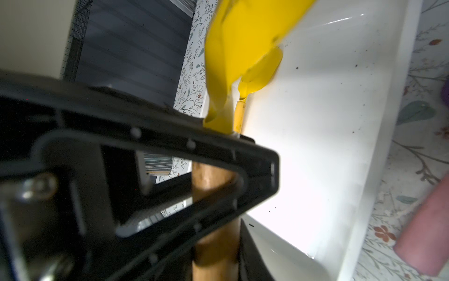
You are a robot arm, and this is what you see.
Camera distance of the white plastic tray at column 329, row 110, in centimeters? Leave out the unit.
21
